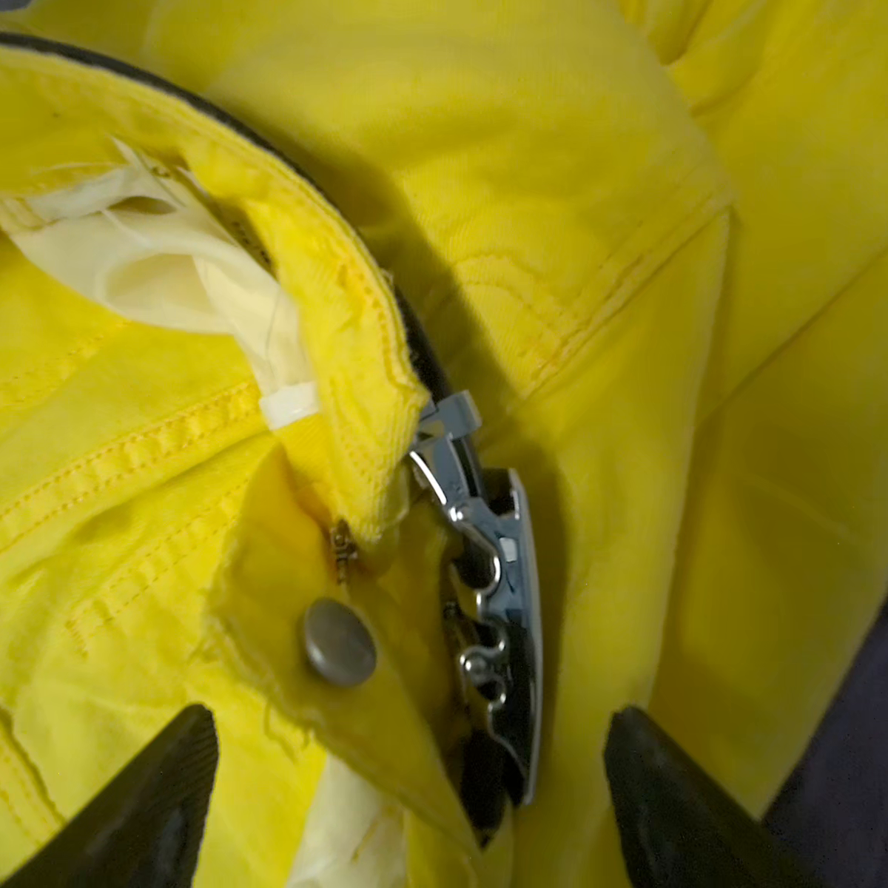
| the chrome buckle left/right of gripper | right |
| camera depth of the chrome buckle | 10 centimetres |
